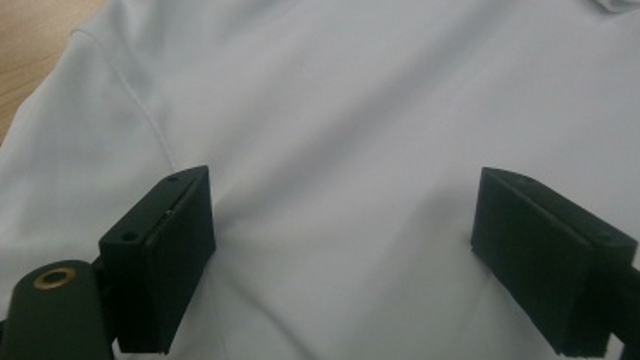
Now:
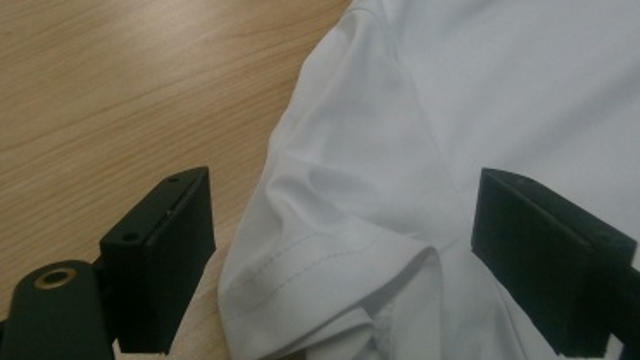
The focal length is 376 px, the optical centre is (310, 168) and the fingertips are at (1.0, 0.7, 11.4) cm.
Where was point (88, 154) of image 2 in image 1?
out of view
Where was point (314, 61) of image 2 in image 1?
[23, 113]
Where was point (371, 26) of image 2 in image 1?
[87, 50]
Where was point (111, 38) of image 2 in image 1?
out of view
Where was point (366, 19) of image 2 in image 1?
[78, 43]
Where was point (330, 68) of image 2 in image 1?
[34, 111]
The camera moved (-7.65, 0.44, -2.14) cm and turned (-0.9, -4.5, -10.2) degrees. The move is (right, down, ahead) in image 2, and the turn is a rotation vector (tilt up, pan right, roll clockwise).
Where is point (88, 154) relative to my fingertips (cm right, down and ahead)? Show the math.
Same point in image 1: out of view, so can't triangulate
Depth ≈ 13.6 cm
Right of the camera = (x - centre x) × depth / focal length = (88 - 310) × 13.6 / 376 = -8.0 cm
Down from the camera = (y - centre y) × depth / focal length = (154 - 168) × 13.6 / 376 = -0.5 cm
From the fingertips = (right, down, depth) - fingertips = (-8.0, -0.5, 13.6) - (1.0, 0.7, 11.4) = (-9.0, -1.2, 2.2) cm
Between the fingers? no
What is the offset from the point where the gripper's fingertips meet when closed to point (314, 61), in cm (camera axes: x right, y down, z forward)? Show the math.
Same point in image 1: (23, 113)
Lens distortion: small
With the camera's turn undone = (23, 113) rotated by (0.9, 4.5, 10.2) degrees = (80, 65)
Disparity in x = 80 - 314 = -234 px
Pixels from centre = 80 - 310 = -230 px
Depth = (focal length × move right - pixels from centre × move ahead) / disparity = (376 × (-7.65) - (-230) × (-2.14)) / (-234) = (-2876.4 - 492.2) / (-234) = -3368.6 / (-234) = 14.4 cm
Right of the camera = (x - centre x) × depth / focal length = (314 - 310) × 14.4 / 376 = 0.2 cm
Down from the camera = (y - centre y) × depth / focal length = (61 - 168) × 14.4 / 376 = -4.1 cm
From the fingertips = (right, down, depth) - fingertips = (0.2, -4.1, 14.4) - (1.0, 0.7, 11.4) = (-0.8, -4.8, 3.0) cm
Between the fingers? no
